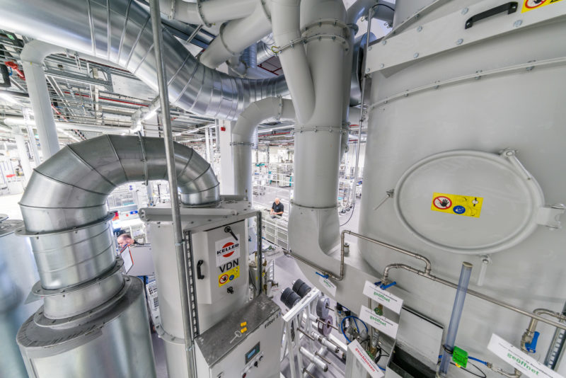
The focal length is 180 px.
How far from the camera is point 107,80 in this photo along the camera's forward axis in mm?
2516

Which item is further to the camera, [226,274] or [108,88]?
[108,88]

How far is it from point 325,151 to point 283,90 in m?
1.50

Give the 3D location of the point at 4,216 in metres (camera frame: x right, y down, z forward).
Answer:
(-2.58, 0.26, 1.71)

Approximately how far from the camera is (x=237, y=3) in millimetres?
1541

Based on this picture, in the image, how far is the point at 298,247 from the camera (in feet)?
5.96

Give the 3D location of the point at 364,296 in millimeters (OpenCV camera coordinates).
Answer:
(617, 821, 1402)

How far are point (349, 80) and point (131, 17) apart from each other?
179 centimetres

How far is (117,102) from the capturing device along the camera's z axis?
3.97 m

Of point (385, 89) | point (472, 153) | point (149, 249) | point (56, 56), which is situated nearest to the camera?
point (472, 153)

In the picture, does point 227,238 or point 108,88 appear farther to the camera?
point 108,88

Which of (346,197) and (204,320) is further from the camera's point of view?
(346,197)

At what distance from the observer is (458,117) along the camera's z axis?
3.06 feet

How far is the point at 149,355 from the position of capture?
1.58m

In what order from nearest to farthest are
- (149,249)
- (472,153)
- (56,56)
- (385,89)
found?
(472,153) → (385,89) → (56,56) → (149,249)

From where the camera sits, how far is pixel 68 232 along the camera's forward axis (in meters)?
1.07

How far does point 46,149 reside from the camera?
1.91 m

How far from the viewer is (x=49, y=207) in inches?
40.2

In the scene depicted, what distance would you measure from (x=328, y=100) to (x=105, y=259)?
80.2 inches

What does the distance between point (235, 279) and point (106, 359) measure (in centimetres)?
94

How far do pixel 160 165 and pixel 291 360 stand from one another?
2.54 meters

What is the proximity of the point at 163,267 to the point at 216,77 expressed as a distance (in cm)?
202

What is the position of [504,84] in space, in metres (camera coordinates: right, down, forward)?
(0.99, -0.47, 0.82)
